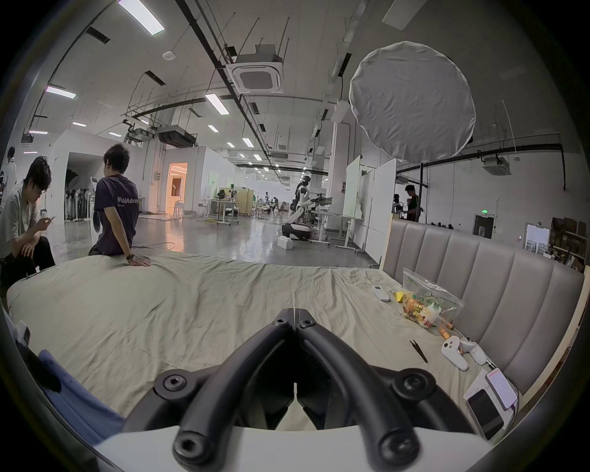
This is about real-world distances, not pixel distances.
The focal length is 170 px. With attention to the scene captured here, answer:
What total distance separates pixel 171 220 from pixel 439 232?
21.322ft

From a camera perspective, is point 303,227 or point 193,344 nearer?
point 193,344

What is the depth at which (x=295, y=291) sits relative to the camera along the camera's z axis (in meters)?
0.72

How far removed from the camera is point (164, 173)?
583.6 centimetres

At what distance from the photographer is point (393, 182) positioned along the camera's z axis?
230.1 cm

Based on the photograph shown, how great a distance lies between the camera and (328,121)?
5.82 metres

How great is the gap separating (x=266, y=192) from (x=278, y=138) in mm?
2650

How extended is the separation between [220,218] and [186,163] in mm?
3010

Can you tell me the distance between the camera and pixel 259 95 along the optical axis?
5.03 m

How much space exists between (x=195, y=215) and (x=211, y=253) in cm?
456.8

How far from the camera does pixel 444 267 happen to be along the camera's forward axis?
53.8 cm

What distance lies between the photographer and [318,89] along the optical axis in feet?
14.61

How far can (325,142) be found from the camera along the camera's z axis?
21.361ft

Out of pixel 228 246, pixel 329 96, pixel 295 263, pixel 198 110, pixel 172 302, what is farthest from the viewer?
pixel 198 110

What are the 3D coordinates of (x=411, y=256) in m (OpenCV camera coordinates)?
(0.598, 0.106, 0.765)

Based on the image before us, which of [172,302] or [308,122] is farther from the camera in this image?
[308,122]

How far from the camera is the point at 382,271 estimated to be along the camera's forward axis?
101.8cm

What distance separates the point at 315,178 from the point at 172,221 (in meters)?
5.58

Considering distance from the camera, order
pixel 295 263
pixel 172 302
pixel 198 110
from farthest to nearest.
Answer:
pixel 198 110 > pixel 295 263 > pixel 172 302

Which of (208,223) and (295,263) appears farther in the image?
(208,223)

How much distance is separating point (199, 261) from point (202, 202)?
6473 millimetres

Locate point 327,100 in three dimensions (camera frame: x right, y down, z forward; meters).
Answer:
(0.999, -4.198, 4.302)

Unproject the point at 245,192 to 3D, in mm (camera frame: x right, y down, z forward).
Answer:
(-1997, -1781, 6754)
